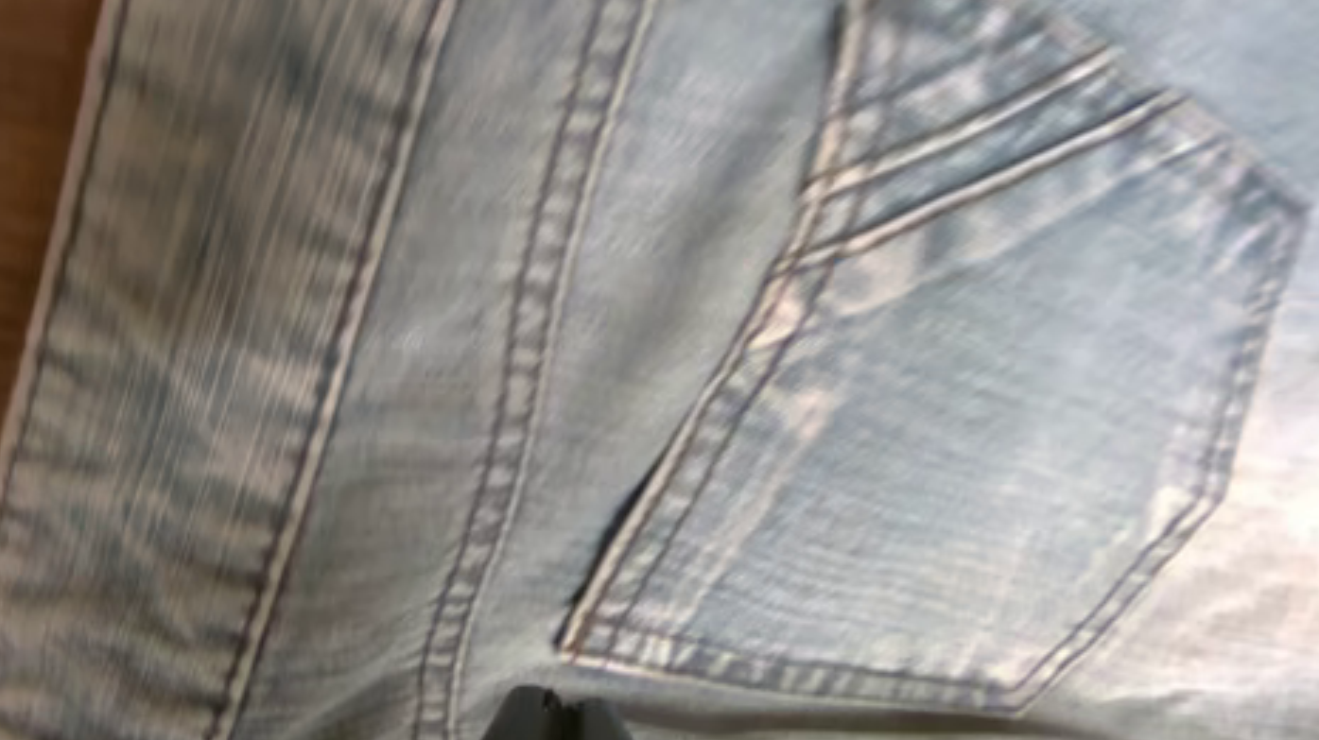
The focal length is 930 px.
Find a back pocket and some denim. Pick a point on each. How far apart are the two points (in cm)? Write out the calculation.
Back pocket: at (943, 472), depth ~ 18.7 cm
Denim: at (753, 316), depth ~ 16.8 cm
Gap across the image ~ 5.2 cm
Depth gap = 18.7 - 16.8 = 1.9 cm
Total distance = sqrt(gap across the image**2 + depth gap**2) = sqrt(5.2**2 + 1.9**2) = 5.5 cm
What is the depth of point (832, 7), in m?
0.157
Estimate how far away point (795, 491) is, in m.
0.181
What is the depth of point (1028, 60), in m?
0.167
